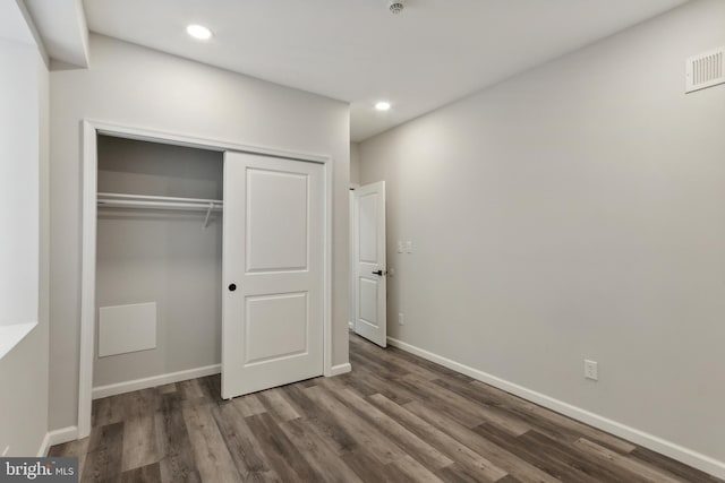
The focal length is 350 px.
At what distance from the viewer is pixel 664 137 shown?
2133mm

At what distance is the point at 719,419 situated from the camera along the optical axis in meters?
1.94

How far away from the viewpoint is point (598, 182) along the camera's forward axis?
243 cm

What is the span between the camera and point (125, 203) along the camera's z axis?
273cm

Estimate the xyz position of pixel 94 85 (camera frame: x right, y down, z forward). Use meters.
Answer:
(-1.81, -1.06, 2.35)

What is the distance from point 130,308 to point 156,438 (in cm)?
116

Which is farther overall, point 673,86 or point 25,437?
point 673,86

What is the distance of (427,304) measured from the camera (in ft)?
12.6

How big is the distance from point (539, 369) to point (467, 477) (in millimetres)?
1249

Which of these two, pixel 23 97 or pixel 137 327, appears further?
pixel 137 327

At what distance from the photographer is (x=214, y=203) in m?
3.07

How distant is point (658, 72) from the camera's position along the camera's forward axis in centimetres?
215

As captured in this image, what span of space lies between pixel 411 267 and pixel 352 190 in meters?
1.46

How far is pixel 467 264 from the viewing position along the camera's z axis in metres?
3.38

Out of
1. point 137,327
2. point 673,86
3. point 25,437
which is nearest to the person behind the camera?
point 25,437

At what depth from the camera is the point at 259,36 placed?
7.89 feet

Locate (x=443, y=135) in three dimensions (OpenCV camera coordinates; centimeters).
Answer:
(84, -111, 362)

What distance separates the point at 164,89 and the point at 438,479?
10.3 ft

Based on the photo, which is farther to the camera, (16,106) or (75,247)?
(75,247)

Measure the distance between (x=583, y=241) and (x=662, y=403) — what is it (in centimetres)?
109

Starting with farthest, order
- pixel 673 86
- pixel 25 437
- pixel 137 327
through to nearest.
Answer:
pixel 137 327 → pixel 673 86 → pixel 25 437

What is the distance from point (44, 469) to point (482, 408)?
2.65 m

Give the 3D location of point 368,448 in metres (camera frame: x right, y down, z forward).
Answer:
(0.04, 1.29, 2.17)
